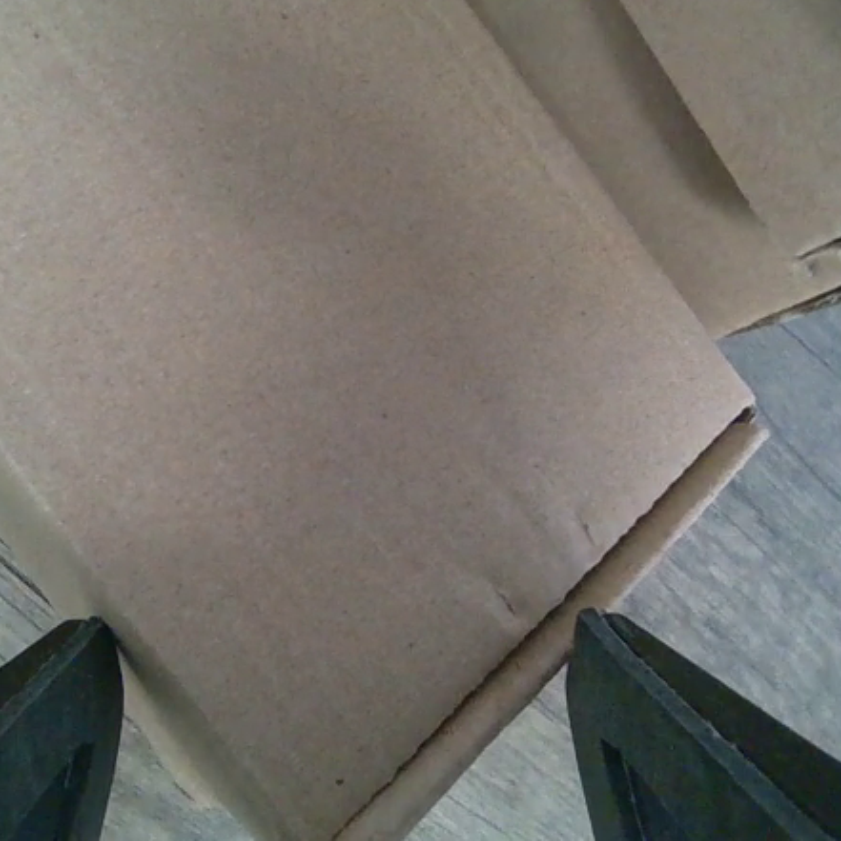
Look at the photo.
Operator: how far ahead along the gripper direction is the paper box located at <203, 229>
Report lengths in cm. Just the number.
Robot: 1.1
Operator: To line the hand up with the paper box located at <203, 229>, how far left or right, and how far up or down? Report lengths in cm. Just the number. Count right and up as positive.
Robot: [-1.6, 5.3]
